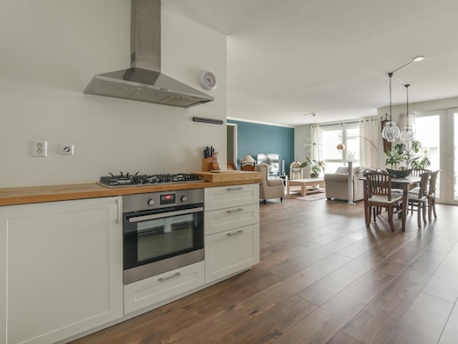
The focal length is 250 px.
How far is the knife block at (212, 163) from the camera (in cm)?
242.8
